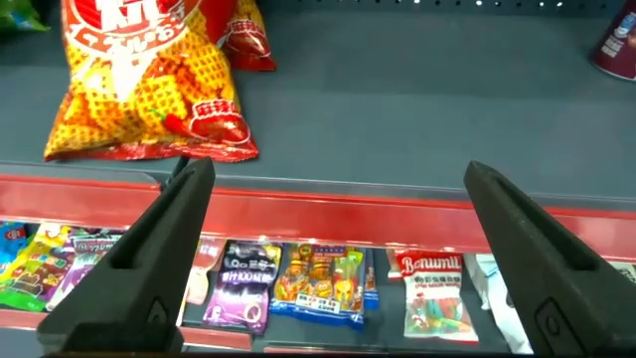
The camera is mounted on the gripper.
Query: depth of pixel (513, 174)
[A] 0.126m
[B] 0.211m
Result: B
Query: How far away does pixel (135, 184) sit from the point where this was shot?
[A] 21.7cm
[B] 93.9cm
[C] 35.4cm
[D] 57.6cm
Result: A
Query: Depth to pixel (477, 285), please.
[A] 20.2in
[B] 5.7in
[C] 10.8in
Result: A
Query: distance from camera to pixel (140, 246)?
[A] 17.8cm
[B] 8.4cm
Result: B
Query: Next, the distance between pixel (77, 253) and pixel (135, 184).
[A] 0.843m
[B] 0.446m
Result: B
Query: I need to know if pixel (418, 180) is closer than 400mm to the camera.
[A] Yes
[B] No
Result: A
